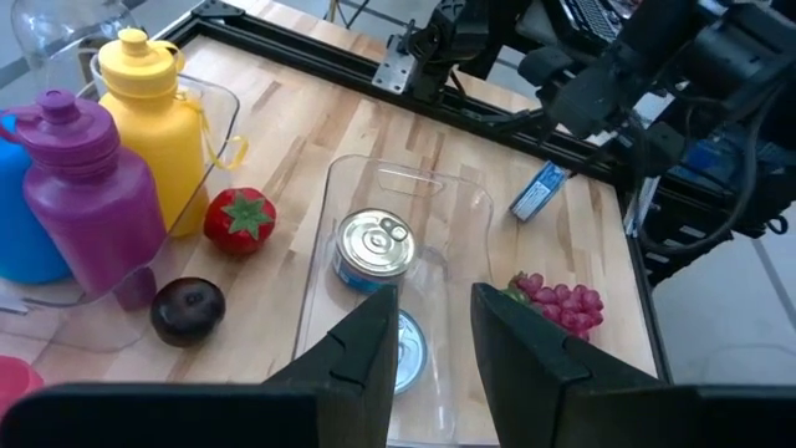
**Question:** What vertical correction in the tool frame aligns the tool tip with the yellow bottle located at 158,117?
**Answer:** 1.2 inches up.

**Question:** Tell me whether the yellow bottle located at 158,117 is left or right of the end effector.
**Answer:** Left, judging by the image.

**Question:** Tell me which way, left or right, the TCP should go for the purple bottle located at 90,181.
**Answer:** It's left for the purple bottle located at 90,181.

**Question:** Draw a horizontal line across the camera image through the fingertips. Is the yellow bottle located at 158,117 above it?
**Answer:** Yes.

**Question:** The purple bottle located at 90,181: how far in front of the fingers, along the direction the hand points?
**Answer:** 5.9 inches from the fingertips.

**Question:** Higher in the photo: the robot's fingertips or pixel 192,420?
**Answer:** In the photo, the robot's fingertips appear higher than pixel 192,420.

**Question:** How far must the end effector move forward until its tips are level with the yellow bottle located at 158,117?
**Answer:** The yellow bottle located at 158,117: 8.7 inches.

